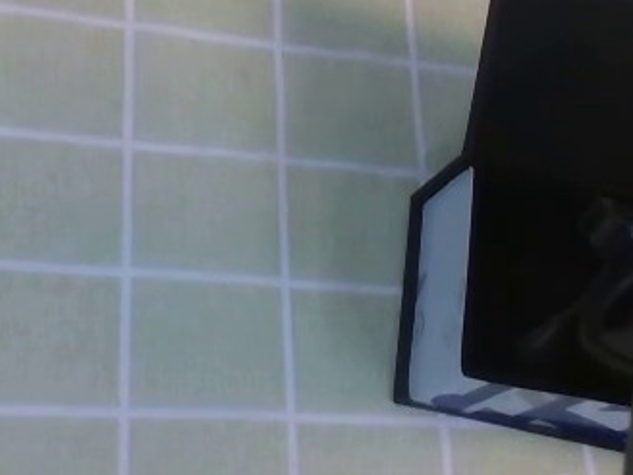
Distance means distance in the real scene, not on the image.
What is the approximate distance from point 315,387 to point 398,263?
0.051m

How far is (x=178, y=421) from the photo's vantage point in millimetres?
328

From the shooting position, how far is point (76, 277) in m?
0.332

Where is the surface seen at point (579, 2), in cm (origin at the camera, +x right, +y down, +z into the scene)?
(8.1, -7.2, 35.8)

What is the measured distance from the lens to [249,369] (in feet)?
1.117

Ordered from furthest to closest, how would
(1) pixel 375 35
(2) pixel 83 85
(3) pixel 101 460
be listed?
1. (1) pixel 375 35
2. (2) pixel 83 85
3. (3) pixel 101 460

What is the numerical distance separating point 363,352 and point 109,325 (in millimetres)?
78

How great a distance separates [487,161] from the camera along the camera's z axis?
0.337 m

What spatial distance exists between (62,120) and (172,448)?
10.3 centimetres

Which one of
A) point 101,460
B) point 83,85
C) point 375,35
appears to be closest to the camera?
point 101,460

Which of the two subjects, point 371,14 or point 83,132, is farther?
point 371,14

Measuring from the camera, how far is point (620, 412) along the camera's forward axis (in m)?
0.340

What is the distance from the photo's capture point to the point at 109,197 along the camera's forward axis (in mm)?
343

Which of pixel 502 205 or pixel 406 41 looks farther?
pixel 406 41

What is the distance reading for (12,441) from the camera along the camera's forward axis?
0.310 meters

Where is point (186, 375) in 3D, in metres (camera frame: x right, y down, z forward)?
(-0.037, 0.039, 0.333)

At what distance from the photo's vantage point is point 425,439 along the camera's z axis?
0.353 metres

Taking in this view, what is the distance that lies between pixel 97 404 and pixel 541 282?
128mm

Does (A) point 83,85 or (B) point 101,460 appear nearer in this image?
(B) point 101,460

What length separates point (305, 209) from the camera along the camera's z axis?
14.38 inches

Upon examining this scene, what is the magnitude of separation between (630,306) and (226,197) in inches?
4.82

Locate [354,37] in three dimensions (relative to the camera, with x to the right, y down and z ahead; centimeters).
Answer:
(1.3, -6.8, 39.4)

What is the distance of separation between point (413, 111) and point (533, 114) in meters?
0.058
